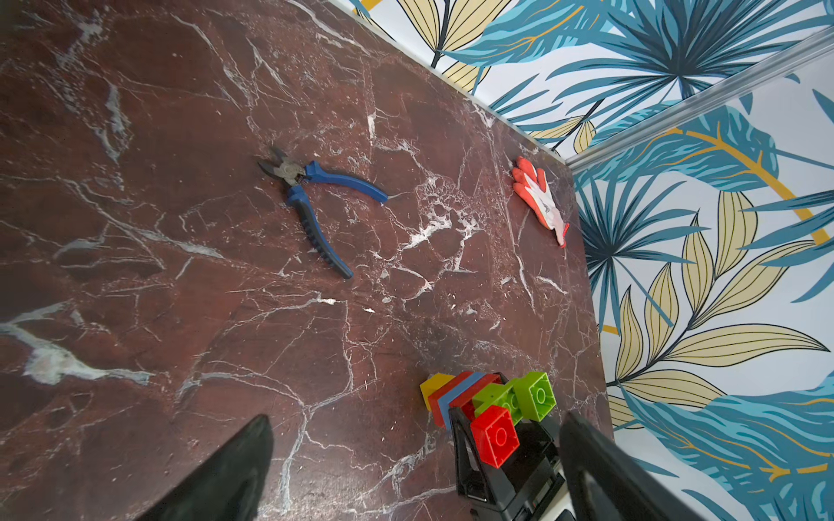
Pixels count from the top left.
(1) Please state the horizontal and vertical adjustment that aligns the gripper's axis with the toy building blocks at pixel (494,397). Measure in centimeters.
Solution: right 7.8, then down 16.1
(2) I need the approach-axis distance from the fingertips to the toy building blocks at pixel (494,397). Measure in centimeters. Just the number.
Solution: 14.2
